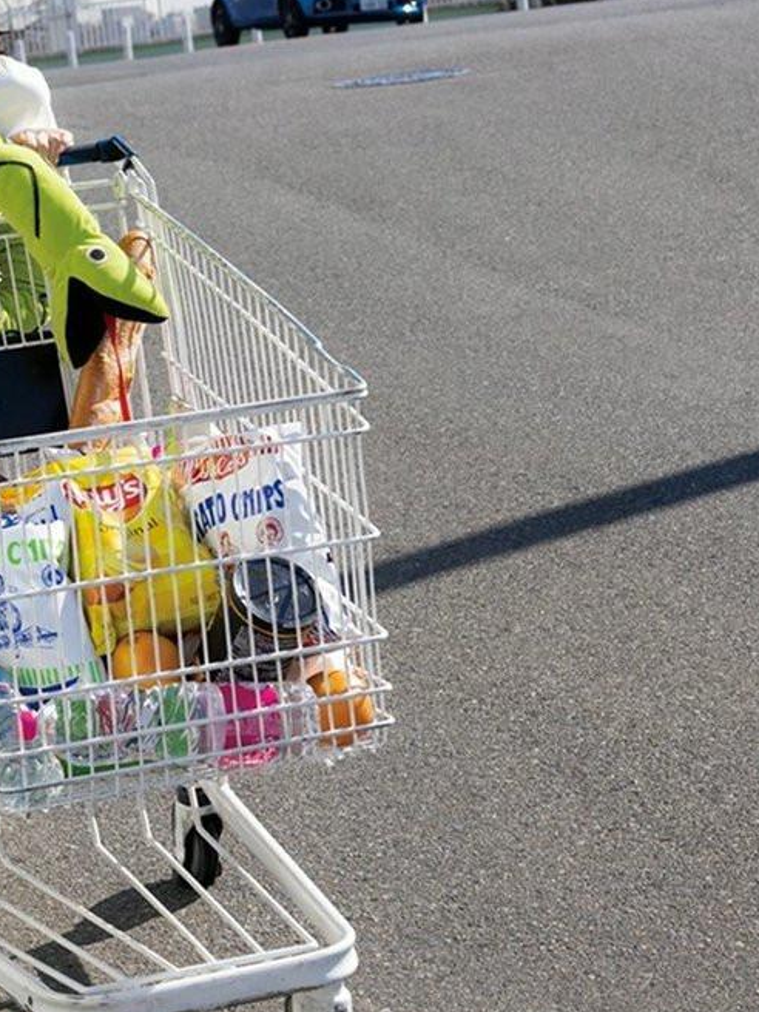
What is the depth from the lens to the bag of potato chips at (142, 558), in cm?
404.3
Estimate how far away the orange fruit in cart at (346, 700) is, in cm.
406.6
